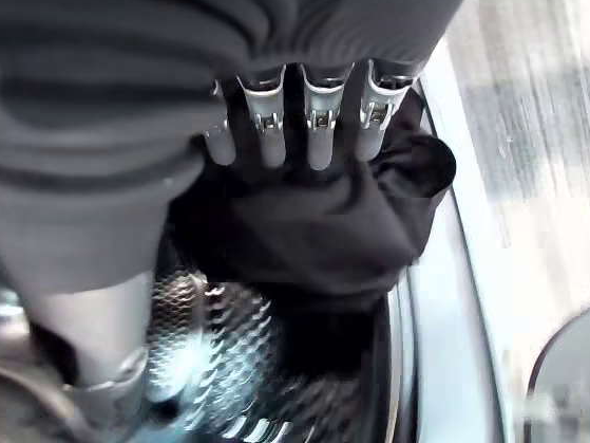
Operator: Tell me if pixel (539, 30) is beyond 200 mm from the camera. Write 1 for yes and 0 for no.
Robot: 1
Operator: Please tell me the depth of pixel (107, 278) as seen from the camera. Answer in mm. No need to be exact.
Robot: 81
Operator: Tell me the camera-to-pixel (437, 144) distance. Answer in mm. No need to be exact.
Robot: 187
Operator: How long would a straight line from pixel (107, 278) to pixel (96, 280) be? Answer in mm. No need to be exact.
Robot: 2
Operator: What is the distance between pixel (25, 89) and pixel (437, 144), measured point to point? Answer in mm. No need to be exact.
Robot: 183
